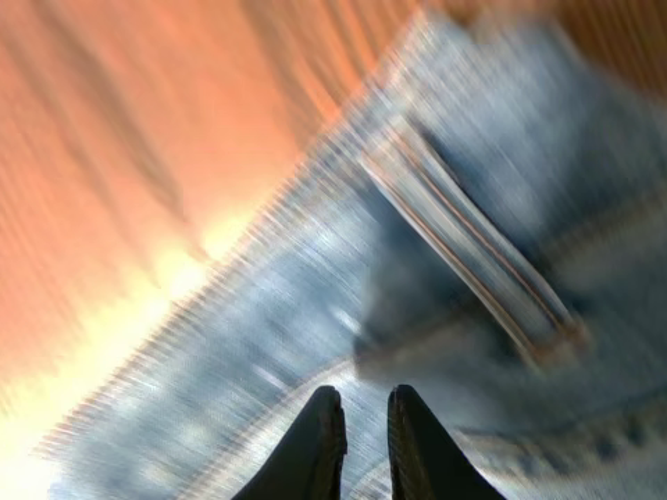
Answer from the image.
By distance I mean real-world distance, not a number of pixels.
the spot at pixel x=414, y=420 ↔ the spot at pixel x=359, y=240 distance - 3.0 inches
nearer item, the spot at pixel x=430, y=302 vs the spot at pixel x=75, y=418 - The spot at pixel x=430, y=302
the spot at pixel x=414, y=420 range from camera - 3.0 inches
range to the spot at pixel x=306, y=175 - 5.7 inches
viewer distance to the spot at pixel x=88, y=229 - 6.3 inches
